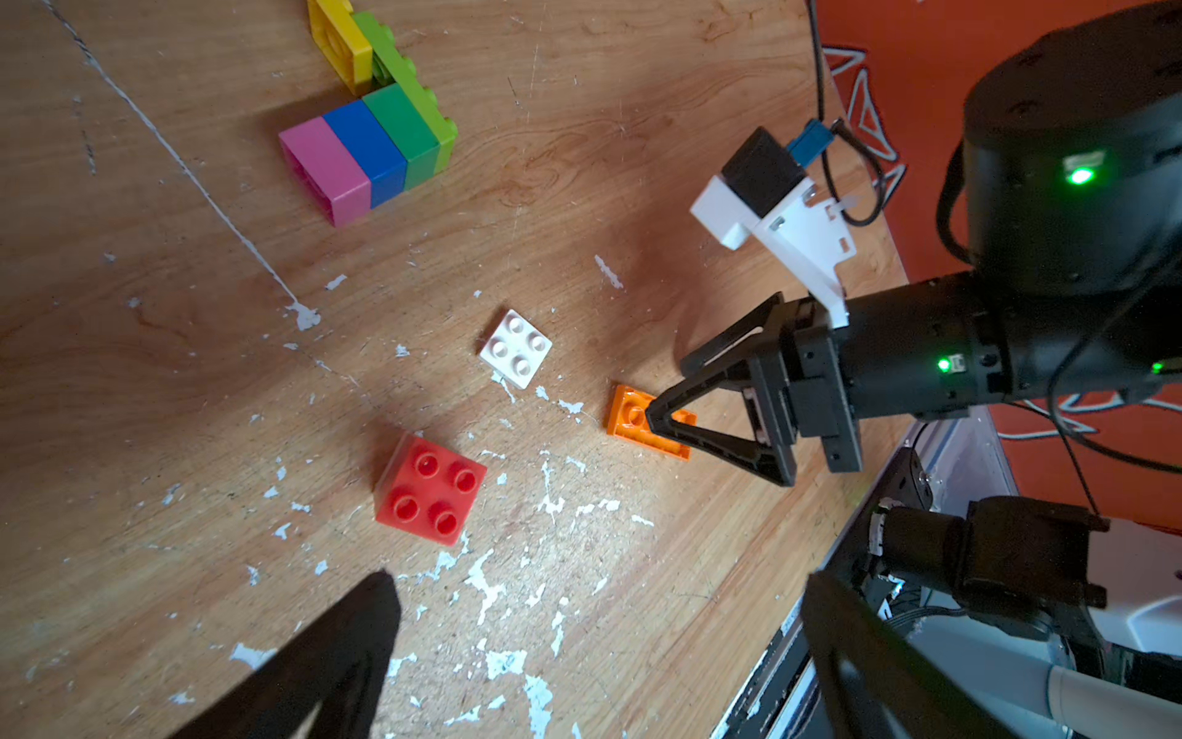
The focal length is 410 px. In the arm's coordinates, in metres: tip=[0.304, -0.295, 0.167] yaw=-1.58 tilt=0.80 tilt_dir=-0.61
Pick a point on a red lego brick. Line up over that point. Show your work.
Red lego brick: at (429, 491)
Spot straight below the gripper: (460, 500)
Error right in the picture ≈ -0.024 m
Error up in the picture ≈ 0.013 m
Picture right, in the arm's axes = (cos(yaw), sin(yaw)) = (cos(-1.58), sin(-1.58)) = (-0.009, -1.000)
Picture up, in the arm's axes = (-sin(yaw), cos(yaw)) = (1.000, -0.009)
Move = error right * picture right + error up * picture up = -0.024 * (-0.009, -1.000) + 0.013 * (1.000, -0.009) = (0.013, 0.024) m
Goal = tip + move = (0.304, -0.295) + (0.013, 0.024) = (0.317, -0.271) m
Distance to move = sqrt(0.013^2 + 0.024^2) = 0.027 m
Already lined up (within 0.02 m)? 0.027 >= 0.02, so no
